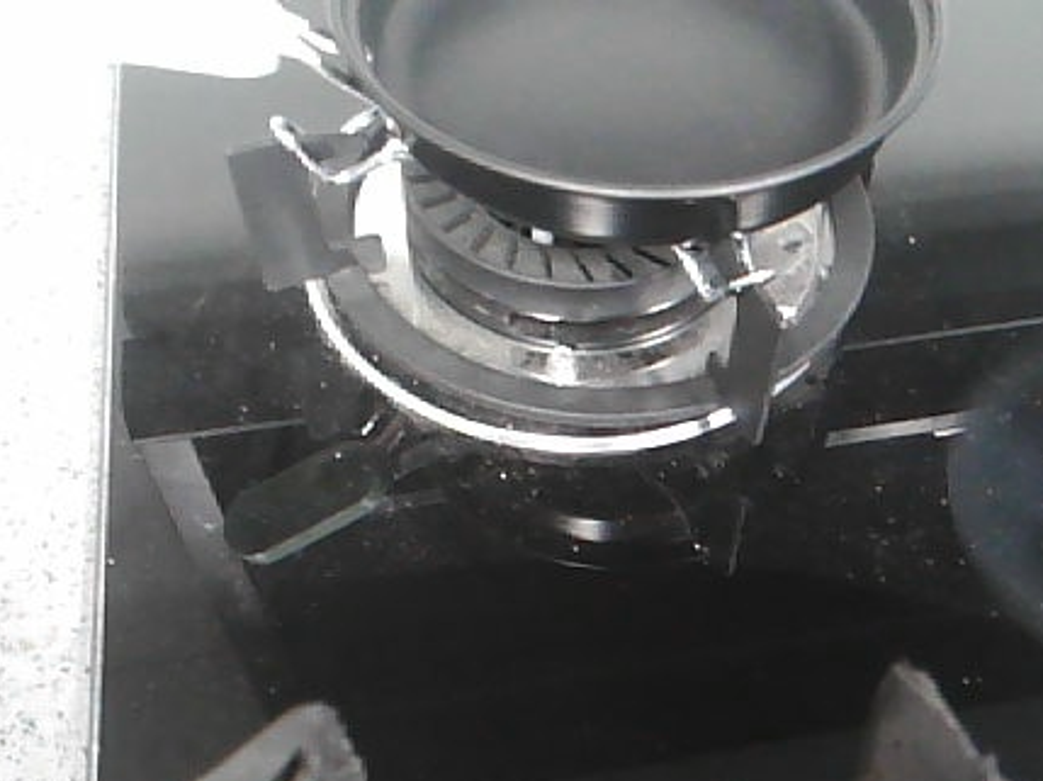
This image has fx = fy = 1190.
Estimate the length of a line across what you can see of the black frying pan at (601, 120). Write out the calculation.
Real size ≈ 12.2 cm
Edges: (397, 121), (898, 121)
Size in the image = 898 - 397 = 501 px
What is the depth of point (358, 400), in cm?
35.3
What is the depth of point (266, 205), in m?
0.327
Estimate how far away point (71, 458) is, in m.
0.341
